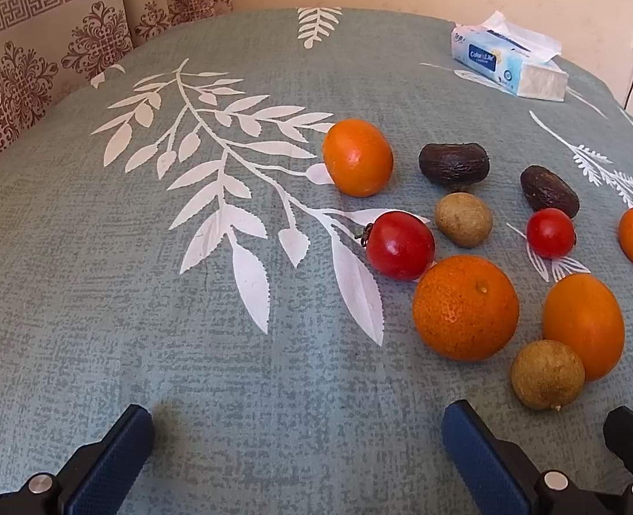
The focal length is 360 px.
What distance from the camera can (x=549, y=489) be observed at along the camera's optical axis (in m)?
0.055

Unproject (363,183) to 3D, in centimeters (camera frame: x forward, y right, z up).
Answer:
(17.3, 2.3, 3.7)

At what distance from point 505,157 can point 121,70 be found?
42.0 centimetres

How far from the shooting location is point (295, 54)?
35.0 cm

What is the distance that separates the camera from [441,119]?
0.255 meters

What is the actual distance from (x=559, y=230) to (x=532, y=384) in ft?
0.295

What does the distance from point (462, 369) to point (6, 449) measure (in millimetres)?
182

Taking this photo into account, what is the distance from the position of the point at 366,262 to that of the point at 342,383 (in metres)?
0.057

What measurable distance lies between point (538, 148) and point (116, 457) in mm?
325

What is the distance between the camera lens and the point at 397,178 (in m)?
0.200

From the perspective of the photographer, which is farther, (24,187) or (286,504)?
(24,187)

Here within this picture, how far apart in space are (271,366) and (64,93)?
21.34 inches

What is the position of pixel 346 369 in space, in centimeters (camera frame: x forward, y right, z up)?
(11.9, 1.1, -3.9)

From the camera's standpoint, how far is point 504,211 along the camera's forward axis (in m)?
0.185

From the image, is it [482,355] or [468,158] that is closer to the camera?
[482,355]

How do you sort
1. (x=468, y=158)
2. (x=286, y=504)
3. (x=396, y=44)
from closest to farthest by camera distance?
(x=286, y=504) → (x=468, y=158) → (x=396, y=44)

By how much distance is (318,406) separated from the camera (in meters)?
0.110

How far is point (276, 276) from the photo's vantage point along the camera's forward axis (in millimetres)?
148

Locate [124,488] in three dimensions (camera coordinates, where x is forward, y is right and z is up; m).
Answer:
(0.072, -0.053, -0.062)

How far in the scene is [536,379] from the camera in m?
0.099

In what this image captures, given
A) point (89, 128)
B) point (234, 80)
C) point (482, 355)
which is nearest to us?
point (482, 355)

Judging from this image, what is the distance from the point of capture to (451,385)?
0.115 metres

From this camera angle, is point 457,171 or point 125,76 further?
point 125,76
